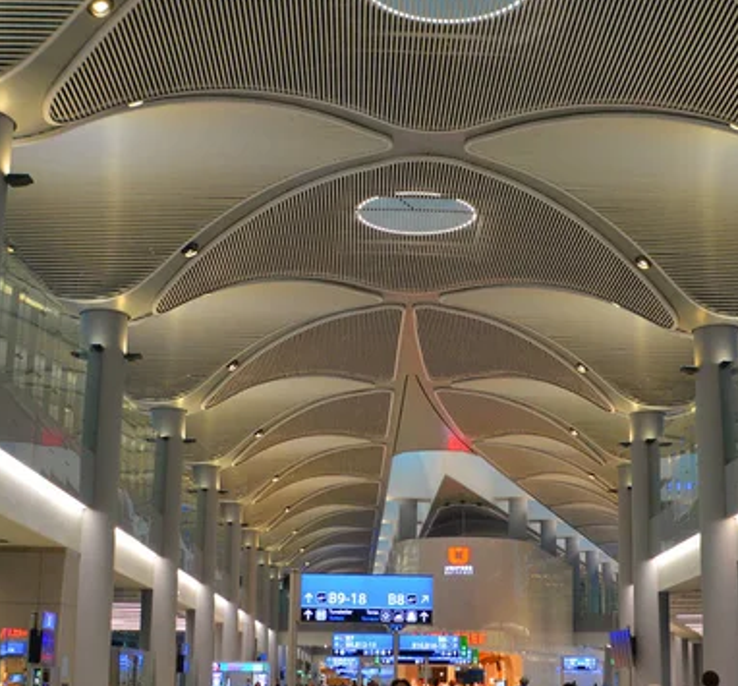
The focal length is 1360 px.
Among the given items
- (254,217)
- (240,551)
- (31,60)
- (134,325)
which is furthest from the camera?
(240,551)

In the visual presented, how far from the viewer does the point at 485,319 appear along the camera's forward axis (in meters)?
29.5

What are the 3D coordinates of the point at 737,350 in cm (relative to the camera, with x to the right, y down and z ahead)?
(702, 15, 2564)

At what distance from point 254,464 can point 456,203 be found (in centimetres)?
2357

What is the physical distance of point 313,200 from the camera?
73.0ft

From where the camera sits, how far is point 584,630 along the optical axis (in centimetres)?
6052

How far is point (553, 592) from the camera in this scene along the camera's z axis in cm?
5805

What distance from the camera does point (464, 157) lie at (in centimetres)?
2055

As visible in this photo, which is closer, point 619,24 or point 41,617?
point 619,24

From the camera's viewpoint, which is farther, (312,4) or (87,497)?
(87,497)

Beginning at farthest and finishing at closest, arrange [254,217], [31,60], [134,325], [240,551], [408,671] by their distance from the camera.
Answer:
[408,671], [240,551], [134,325], [254,217], [31,60]

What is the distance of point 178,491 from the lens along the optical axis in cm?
3354

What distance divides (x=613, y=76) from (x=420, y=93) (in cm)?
265

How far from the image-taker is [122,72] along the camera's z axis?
1630 centimetres

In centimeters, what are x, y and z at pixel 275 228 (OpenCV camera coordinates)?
(-159, -194, 2324)

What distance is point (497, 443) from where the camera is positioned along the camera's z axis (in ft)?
140

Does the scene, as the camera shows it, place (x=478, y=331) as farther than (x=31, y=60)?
Yes

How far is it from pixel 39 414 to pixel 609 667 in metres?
43.5

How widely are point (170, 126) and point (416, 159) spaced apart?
3692 millimetres

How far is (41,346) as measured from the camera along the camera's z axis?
21770 mm

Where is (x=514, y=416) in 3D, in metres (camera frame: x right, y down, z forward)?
(4.15, 2.09, 38.41)

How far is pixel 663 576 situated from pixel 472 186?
46.6 feet

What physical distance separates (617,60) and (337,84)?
3.60 m
